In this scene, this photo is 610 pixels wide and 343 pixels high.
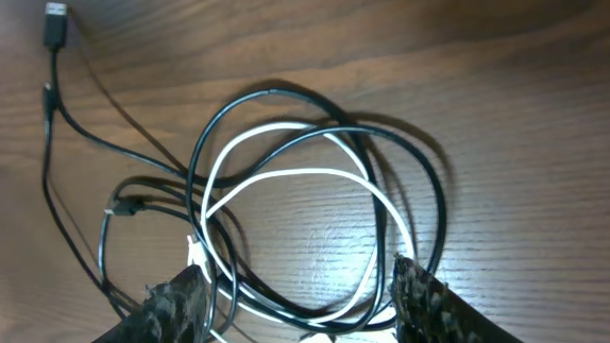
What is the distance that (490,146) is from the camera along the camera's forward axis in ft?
0.580

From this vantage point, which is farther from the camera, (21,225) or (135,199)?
(21,225)

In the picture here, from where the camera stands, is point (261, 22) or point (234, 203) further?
point (234, 203)

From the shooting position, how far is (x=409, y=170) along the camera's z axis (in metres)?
0.194

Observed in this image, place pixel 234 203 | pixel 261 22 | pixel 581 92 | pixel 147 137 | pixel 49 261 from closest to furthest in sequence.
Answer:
pixel 581 92, pixel 261 22, pixel 234 203, pixel 147 137, pixel 49 261

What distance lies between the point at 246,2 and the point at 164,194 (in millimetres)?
156

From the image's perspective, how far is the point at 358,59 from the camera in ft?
0.638

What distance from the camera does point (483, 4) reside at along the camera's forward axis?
16.8 cm

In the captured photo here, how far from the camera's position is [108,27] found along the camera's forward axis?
0.861ft

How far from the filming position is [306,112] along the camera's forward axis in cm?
21.2

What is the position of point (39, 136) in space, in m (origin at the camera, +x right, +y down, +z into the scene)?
(-0.257, -0.034, 0.321)

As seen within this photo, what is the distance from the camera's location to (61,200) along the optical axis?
1.067 ft

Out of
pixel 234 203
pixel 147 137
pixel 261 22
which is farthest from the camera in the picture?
pixel 147 137

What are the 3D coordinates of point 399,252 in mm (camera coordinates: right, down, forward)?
(55, 48, 205)

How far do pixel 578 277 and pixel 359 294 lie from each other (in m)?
0.110

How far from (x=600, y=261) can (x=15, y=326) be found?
575mm

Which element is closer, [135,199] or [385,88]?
[385,88]

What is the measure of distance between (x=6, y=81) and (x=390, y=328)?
1.371 ft

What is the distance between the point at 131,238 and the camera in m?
0.294

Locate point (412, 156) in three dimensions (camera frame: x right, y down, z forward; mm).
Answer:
(59, -8, 192)

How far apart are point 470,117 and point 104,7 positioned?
27.2 centimetres

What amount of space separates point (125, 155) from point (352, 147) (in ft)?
0.628

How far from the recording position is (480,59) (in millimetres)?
172
